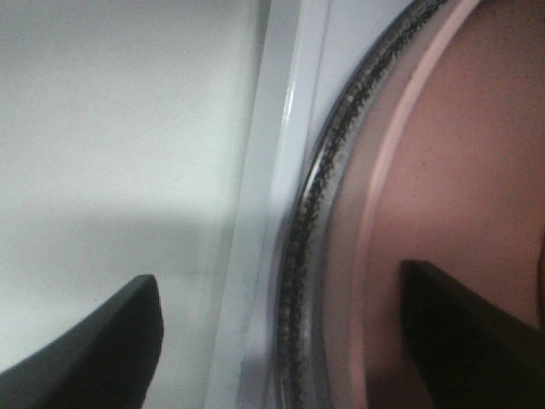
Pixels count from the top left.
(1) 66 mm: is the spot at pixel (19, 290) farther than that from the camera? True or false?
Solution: true
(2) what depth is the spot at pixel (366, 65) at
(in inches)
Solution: It's 4.7 in away.
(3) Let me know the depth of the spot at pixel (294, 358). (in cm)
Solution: 11.6 cm.
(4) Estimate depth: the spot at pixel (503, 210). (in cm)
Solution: Somewhere near 13.4 cm.
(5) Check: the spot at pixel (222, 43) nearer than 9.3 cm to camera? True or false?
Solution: false
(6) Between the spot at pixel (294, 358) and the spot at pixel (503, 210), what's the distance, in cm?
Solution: Around 7.9 cm, point to point.
